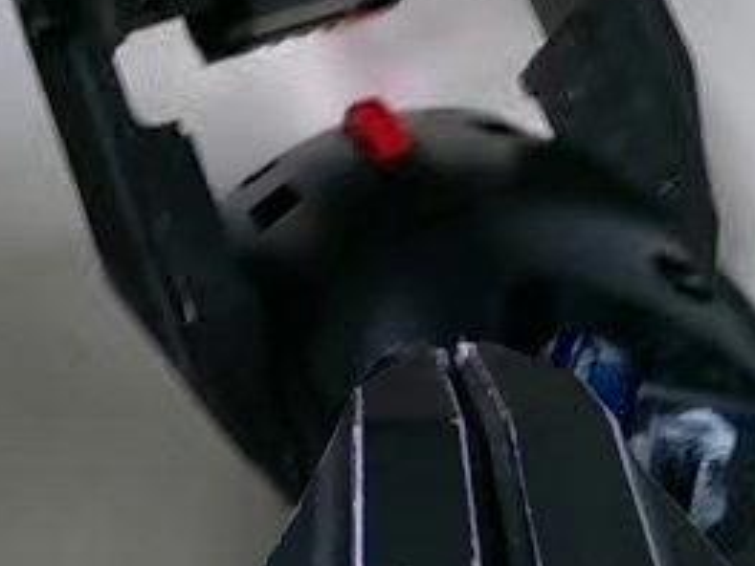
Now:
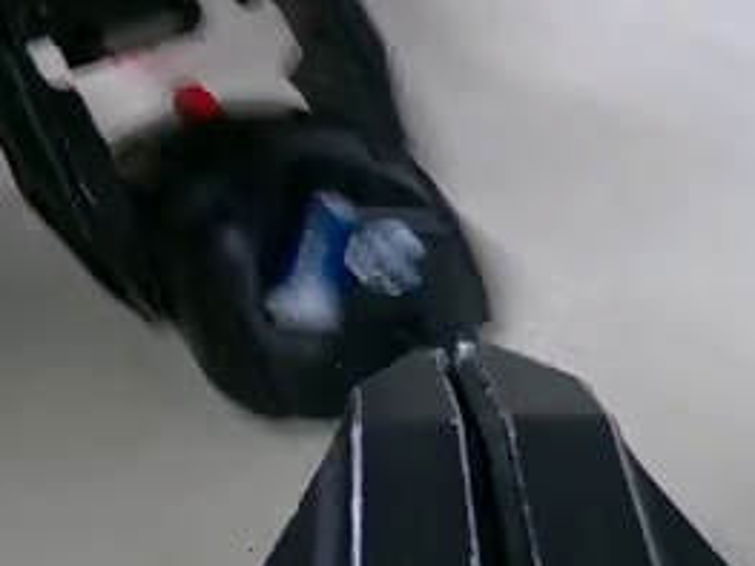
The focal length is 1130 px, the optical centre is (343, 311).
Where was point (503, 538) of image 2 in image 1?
on the gripper
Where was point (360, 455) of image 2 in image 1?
on the gripper
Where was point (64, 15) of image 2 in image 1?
out of view
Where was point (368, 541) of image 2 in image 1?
on the gripper
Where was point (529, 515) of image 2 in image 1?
on the gripper
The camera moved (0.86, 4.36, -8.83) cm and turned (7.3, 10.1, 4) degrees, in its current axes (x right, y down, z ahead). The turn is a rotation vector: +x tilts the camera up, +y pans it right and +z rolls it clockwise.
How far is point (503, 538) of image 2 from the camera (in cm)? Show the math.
Same point in image 1: it moves with the camera, so can't triangulate
Depth by eye ≈ 6.8 cm
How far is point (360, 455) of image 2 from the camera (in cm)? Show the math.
Same point in image 1: it moves with the camera, so can't triangulate
Depth by eye ≈ 7.4 cm
